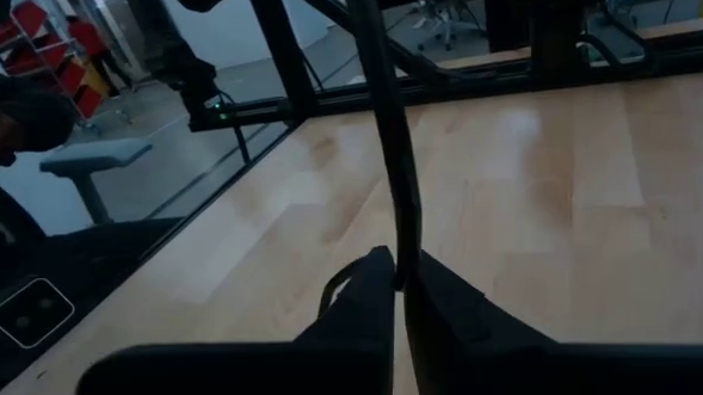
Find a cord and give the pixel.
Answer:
(406,221)

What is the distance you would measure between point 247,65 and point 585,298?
180.61 inches

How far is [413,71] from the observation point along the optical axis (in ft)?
1.657

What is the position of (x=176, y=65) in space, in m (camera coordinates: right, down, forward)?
(-0.305, -0.231, 0.684)

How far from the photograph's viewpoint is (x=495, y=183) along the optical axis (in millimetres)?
324

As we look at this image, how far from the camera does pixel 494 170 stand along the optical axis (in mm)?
341

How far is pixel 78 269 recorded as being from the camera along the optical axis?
0.352 meters

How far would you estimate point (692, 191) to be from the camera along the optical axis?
249 millimetres

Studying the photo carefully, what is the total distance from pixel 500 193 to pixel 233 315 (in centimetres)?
22.7

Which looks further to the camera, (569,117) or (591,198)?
(569,117)

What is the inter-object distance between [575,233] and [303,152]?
13.43 inches

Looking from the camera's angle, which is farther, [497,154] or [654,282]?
[497,154]

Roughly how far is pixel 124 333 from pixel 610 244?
0.355m

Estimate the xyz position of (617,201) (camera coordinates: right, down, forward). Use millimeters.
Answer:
(185, 2, 263)

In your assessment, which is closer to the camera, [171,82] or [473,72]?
[473,72]

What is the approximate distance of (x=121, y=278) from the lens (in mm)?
375

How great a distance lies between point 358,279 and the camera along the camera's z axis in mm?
83

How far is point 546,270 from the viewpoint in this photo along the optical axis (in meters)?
0.234
